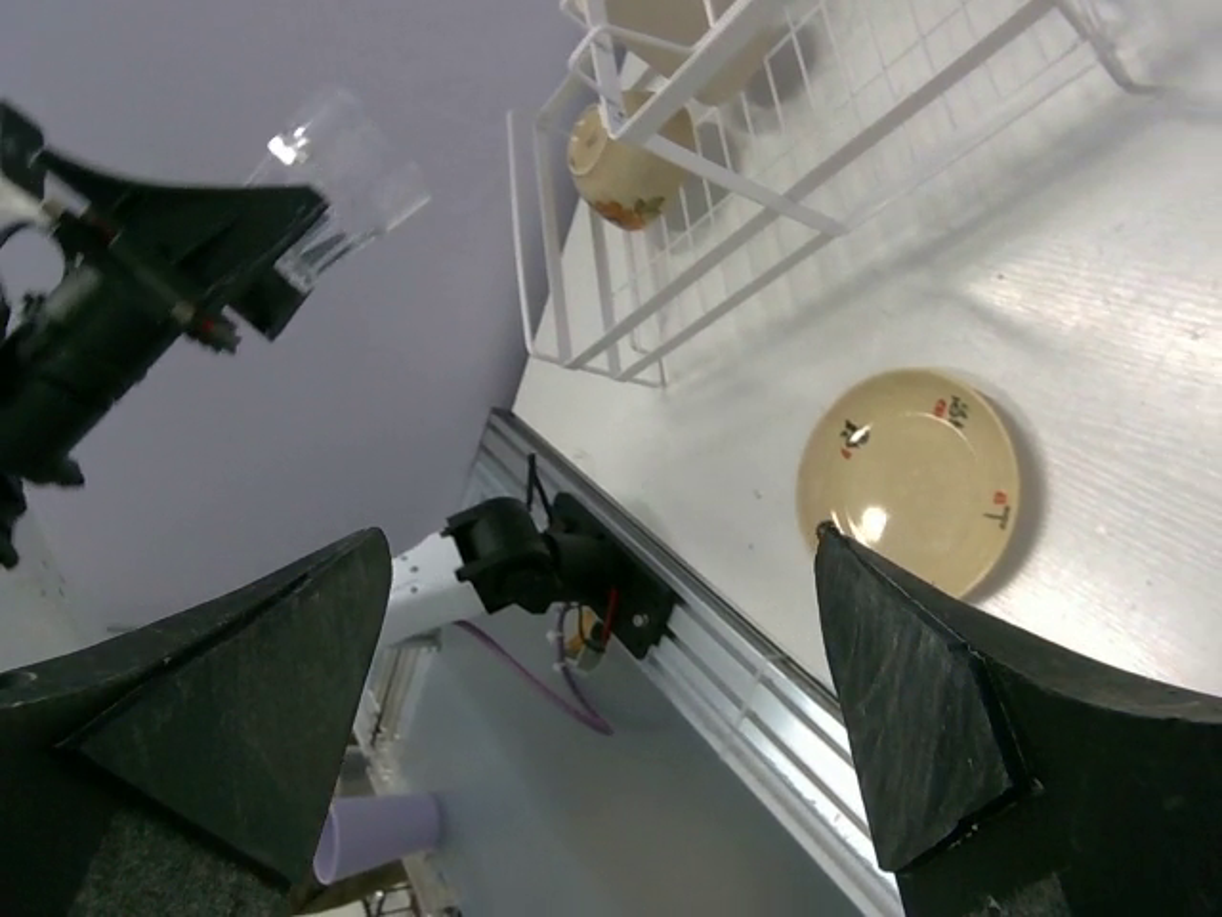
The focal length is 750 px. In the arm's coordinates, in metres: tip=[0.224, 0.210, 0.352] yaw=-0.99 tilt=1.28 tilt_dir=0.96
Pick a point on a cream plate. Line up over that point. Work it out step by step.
Cream plate: pixel (909, 463)
Where the gripper would land: (1186, 590)
Gap right in the image ≈ -0.134 m
Gap up in the image ≈ 0.083 m
Image right, in the arm's axes = (cos(yaw), sin(yaw)) = (cos(-0.99), sin(-0.99)) = (0.549, -0.836)
Image up, in the arm's axes = (-sin(yaw), cos(yaw)) = (0.836, 0.549)
Move = gap right × image right + gap up × image up = -0.134 × (0.549, -0.836) + 0.083 × (0.836, 0.549) = (-0.004, 0.158) m
New position = tip + move = (0.224, 0.210) + (-0.004, 0.158) = (0.220, 0.368) m
Length of the move = √((-0.004)² + 0.158²) = 0.158 m
Lined up before moving (within 0.02 m)? 0.158 ≥ 0.02, so no
